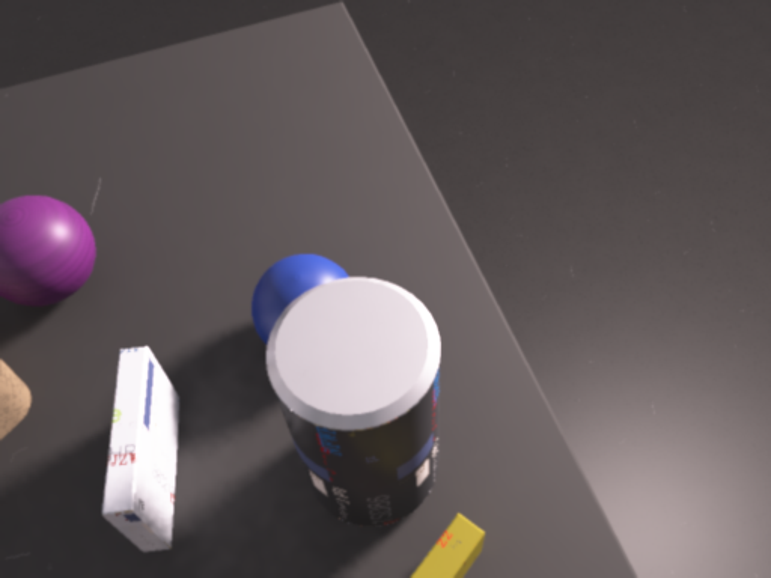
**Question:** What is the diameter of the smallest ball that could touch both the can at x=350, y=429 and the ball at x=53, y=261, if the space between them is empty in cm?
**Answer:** 16.0

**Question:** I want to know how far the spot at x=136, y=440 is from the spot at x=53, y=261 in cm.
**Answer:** 12.9

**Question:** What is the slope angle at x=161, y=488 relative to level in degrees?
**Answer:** 90

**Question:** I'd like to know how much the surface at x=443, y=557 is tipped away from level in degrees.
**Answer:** 0

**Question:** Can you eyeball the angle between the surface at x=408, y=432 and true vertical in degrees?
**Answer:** 0

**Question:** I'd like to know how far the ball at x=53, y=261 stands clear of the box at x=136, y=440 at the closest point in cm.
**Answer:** 7.7

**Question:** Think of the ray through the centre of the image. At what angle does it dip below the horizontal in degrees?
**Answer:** 56

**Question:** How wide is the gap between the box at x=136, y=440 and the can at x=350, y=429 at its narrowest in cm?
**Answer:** 6.7

